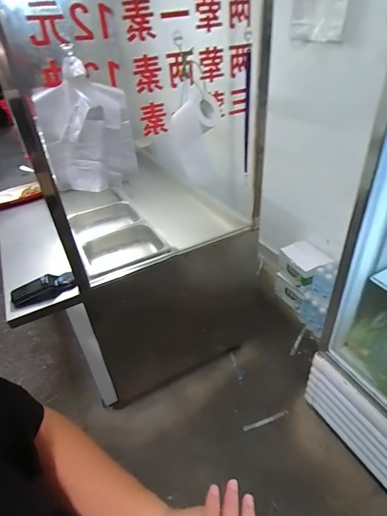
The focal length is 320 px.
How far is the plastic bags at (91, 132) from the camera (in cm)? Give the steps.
Endpoints: (75, 56), (75, 190)
True size ≈ 33.4 cm
Apparent size = 190 − 56 = 134 px
Distance = focal length × true size ÷ apparent size = 320 × 33.4 ÷ 134 = 79.8 cm
